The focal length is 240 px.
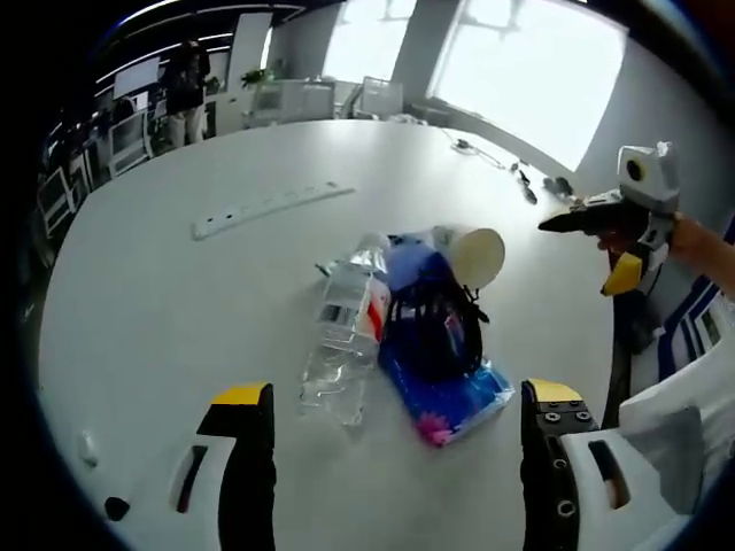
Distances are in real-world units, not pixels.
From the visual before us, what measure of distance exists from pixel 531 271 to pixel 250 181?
54.8cm

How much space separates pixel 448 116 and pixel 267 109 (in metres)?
1.710

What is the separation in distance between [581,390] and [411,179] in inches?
20.76

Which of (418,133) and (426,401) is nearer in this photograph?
(426,401)

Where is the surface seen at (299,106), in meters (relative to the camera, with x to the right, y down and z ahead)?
(-0.700, -1.351, 1.403)

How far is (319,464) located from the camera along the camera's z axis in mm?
143

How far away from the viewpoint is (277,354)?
0.197 metres

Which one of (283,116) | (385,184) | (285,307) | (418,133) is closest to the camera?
(285,307)

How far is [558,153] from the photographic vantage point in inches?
61.07

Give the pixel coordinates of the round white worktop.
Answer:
[172,311]

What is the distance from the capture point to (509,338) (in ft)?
0.899

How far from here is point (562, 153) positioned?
59.95 inches

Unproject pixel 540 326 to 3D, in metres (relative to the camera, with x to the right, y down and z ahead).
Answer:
(0.216, 0.063, 0.302)

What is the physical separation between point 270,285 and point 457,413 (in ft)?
0.744

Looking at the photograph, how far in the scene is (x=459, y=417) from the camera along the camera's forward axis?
180 mm

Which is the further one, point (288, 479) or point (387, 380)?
point (387, 380)

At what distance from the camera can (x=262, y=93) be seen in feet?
4.346

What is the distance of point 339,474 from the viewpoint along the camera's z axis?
0.141m
